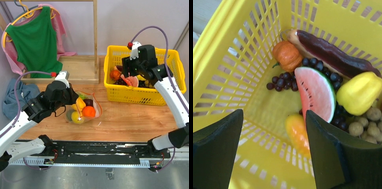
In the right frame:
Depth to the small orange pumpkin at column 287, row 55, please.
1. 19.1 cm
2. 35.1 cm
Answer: 2
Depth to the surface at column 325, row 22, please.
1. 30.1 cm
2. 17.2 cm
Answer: 1
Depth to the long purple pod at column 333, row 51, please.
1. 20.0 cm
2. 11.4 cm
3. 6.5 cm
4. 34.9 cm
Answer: 4
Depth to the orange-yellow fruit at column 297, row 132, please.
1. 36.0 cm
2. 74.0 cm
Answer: 1
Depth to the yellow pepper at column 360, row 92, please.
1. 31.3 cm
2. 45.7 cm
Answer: 1
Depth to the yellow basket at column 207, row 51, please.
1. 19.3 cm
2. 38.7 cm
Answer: 1
